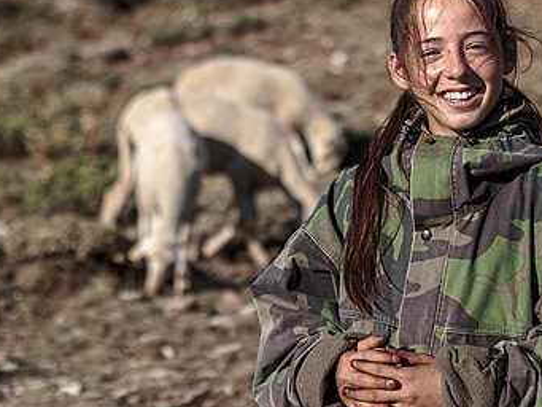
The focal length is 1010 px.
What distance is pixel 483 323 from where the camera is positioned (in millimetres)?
1690

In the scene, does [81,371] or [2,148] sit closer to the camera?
[81,371]

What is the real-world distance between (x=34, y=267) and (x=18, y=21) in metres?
13.1

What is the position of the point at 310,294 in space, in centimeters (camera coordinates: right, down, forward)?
(7, 17, 186)

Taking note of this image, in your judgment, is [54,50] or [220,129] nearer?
[220,129]

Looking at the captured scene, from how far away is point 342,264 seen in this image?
5.98 feet

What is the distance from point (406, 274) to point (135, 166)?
602 centimetres

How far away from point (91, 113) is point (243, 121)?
4275mm

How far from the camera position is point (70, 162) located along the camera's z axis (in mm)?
9352

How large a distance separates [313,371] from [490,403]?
304mm

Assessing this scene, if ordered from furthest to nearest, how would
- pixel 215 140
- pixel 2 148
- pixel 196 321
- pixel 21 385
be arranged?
pixel 2 148, pixel 215 140, pixel 196 321, pixel 21 385

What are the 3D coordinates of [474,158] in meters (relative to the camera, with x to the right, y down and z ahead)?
(0.34, -0.08, 1.67)

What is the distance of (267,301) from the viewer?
72.5 inches

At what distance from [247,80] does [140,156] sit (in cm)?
301

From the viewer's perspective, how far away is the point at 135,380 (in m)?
5.37

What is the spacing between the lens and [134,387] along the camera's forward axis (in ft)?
17.3

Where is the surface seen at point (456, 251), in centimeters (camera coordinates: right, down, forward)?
(31, 8, 170)

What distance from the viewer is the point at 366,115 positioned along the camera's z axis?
11.6 m

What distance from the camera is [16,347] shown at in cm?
590

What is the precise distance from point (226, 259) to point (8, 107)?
4966 mm

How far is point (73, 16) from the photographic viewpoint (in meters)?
20.0

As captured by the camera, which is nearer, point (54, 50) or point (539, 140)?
point (539, 140)

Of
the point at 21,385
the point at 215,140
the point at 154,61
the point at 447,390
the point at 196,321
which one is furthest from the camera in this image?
the point at 154,61
